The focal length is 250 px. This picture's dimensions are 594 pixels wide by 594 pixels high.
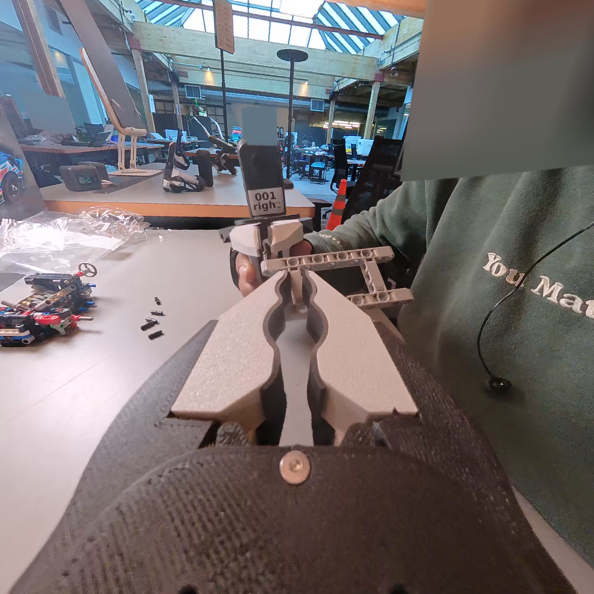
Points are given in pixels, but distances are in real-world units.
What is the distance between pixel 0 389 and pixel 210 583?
33.6 cm

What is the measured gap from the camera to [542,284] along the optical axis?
0.621ft

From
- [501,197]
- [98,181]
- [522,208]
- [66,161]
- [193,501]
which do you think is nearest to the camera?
[193,501]

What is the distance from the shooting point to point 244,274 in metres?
0.204

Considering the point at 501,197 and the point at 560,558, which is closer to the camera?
the point at 560,558

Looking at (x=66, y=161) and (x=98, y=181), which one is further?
(x=66, y=161)

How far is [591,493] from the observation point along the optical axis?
0.511ft

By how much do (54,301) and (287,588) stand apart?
1.336ft

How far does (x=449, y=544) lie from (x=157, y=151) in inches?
249.54

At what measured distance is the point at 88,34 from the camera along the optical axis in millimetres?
865

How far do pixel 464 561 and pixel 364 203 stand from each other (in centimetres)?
146.2

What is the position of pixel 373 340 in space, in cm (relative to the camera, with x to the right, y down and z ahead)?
(2.7, 1.5, 8.7)

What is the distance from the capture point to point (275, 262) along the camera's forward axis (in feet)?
0.510

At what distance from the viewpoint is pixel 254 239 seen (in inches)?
6.59

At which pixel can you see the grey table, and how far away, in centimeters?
(96, 385), 24.6 centimeters

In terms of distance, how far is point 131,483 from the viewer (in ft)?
0.167

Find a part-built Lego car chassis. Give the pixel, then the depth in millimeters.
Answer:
(41, 308), 297 millimeters

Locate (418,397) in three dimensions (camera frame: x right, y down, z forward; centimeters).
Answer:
(3.3, 2.7, 6.8)

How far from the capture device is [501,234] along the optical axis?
219 mm
